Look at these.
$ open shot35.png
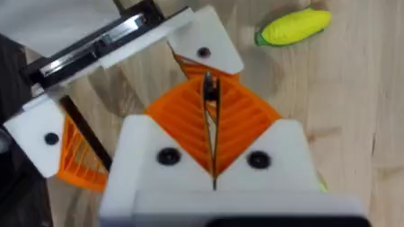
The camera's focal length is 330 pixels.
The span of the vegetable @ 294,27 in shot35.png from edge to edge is 35 mm.
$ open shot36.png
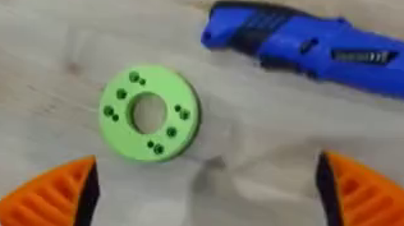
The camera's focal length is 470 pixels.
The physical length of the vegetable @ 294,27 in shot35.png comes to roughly 94 mm.
